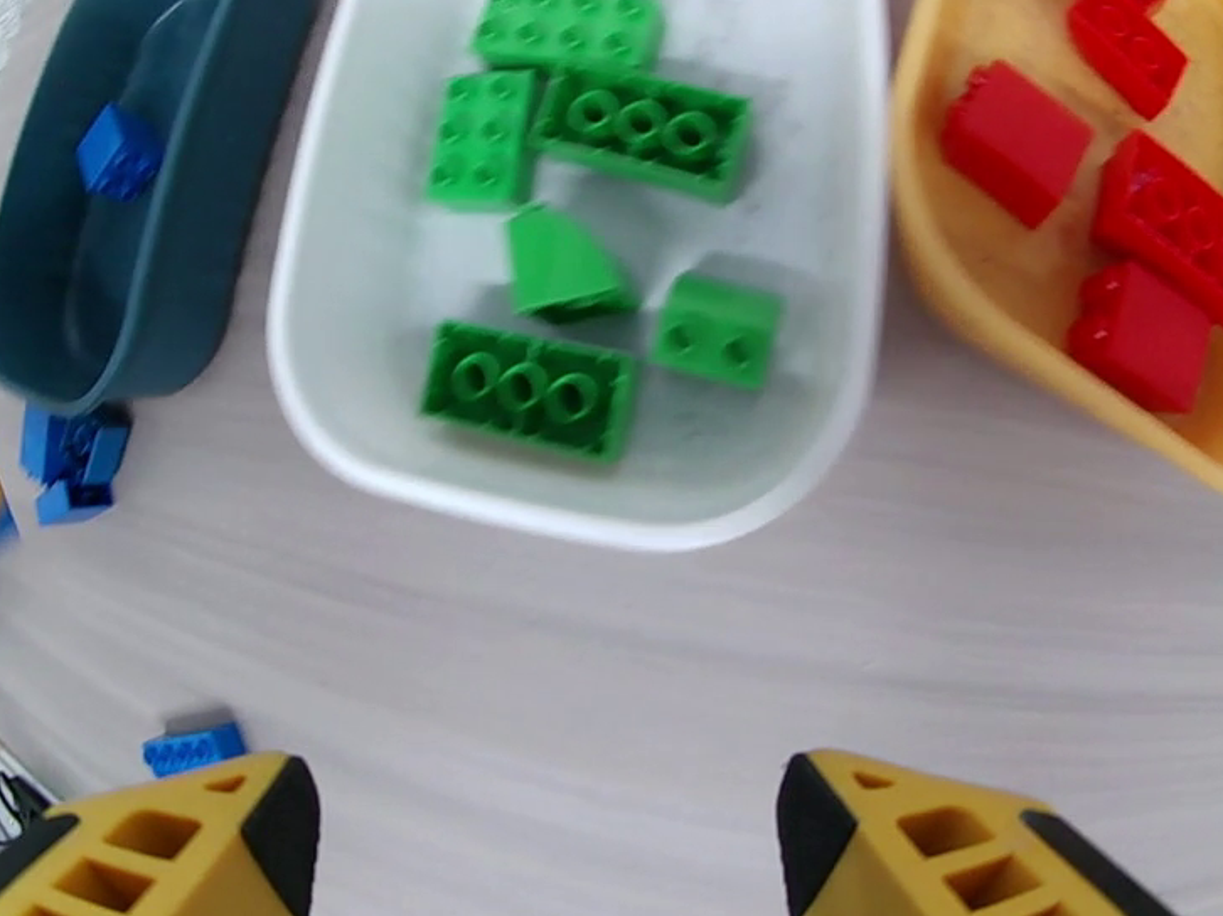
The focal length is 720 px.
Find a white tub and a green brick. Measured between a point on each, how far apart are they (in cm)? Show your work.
White tub: pixel (777, 19), depth ≈ 20.4 cm
Green brick: pixel (561, 396), depth ≈ 21.3 cm
Gap in the image plane ≈ 15.3 cm
Depth gap = 21.3 - 20.4 = 0.9 cm
Distance = sqrt(gap in the image plane^2 + depth gap^2) = sqrt(15.3^2 + 0.9^2) = 15.3 cm
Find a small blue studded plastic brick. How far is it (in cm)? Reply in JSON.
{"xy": [122, 147], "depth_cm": 26.8}
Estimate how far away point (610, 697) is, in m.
0.229
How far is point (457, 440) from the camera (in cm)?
23.1
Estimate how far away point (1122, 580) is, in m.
0.172
